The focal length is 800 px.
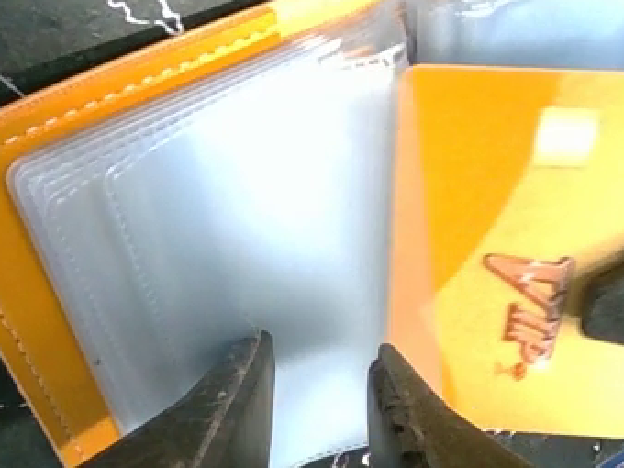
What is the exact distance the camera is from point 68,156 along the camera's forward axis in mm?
113

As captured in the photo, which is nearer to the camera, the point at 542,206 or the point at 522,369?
the point at 542,206

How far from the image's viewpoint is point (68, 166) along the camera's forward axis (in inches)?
4.47

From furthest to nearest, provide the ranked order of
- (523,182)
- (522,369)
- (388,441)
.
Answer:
1. (522,369)
2. (523,182)
3. (388,441)

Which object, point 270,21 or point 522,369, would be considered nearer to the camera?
point 270,21

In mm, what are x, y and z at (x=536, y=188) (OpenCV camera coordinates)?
(37, -8, 130)

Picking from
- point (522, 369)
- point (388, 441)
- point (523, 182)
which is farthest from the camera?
point (522, 369)

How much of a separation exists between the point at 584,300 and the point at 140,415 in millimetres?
83

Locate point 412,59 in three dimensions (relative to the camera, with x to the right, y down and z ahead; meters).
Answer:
(0.017, -0.029, 0.134)

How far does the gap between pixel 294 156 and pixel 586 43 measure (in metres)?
0.057

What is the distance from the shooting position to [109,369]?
0.135 m

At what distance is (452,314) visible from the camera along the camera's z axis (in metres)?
0.149

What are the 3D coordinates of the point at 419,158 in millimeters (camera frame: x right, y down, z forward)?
(18, -12, 132)

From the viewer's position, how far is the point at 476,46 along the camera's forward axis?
0.136 metres

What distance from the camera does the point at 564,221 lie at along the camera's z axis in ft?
0.436

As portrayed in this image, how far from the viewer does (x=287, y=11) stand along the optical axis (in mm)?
123

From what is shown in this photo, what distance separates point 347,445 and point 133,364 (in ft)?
0.198

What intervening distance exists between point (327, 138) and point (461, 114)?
22 millimetres

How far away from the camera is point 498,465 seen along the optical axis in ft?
0.276

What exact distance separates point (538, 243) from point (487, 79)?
0.032 meters

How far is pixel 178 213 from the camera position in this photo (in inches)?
4.96

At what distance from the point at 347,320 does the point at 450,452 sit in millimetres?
66

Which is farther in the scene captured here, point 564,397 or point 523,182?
point 564,397
